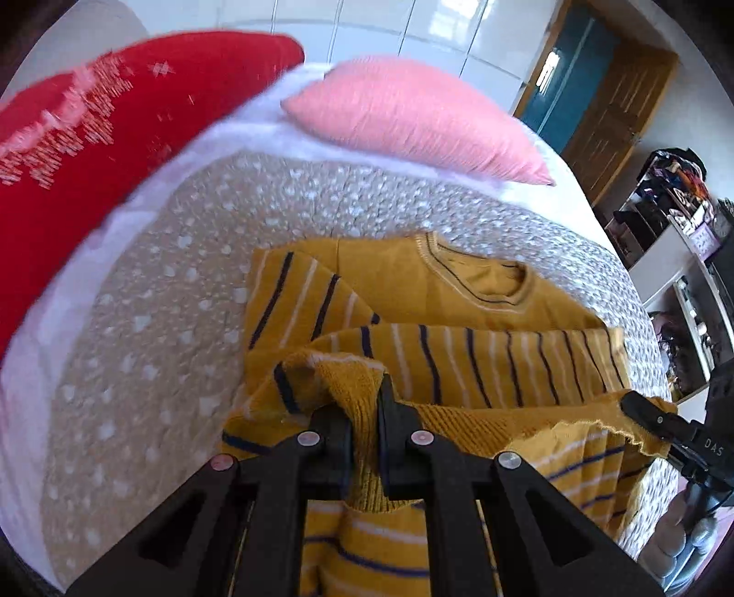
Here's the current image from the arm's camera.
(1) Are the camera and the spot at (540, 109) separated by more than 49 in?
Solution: Yes.
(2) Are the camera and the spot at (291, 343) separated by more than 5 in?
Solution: Yes.
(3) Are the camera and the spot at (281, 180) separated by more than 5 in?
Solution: Yes.
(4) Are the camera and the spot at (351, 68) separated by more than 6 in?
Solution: Yes.
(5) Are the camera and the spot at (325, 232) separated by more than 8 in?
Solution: Yes.
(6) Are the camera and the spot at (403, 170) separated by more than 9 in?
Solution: Yes.
